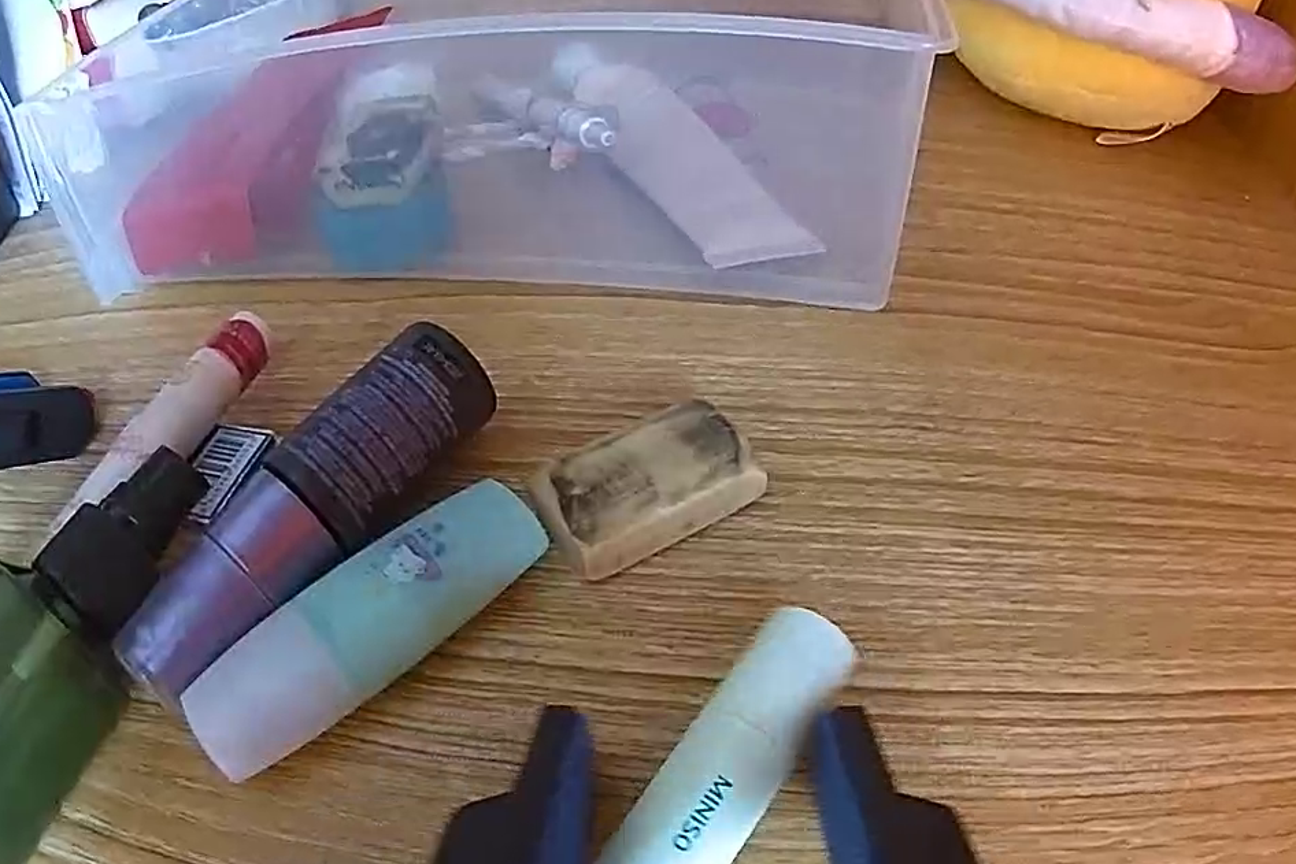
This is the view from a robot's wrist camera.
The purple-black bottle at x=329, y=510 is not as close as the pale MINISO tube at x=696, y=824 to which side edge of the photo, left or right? right
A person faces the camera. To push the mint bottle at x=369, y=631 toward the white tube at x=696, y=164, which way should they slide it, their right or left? left
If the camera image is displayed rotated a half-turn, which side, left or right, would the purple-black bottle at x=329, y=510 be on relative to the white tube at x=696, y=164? right
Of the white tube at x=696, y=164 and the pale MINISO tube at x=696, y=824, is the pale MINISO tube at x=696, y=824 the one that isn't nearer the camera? no
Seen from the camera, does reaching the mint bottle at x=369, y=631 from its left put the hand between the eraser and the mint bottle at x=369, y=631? no
